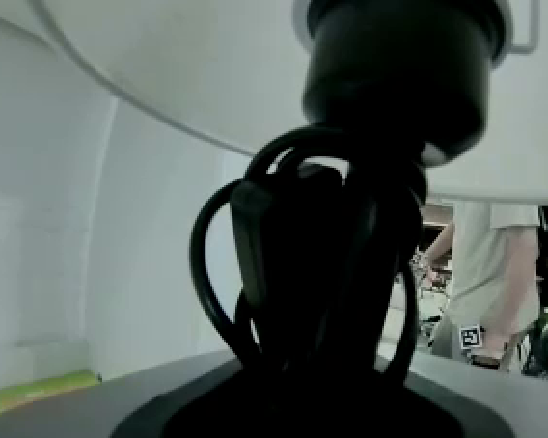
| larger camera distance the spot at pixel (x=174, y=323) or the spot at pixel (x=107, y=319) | The spot at pixel (x=107, y=319) |
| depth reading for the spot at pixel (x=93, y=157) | 421 millimeters |
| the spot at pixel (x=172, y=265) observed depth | 331 millimeters |
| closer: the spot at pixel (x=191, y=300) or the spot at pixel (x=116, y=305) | The spot at pixel (x=191, y=300) |
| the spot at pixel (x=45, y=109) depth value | 349 millimeters |
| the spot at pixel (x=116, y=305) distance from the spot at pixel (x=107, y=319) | 36 millimeters |
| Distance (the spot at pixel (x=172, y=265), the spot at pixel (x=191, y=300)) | 47 millimeters |
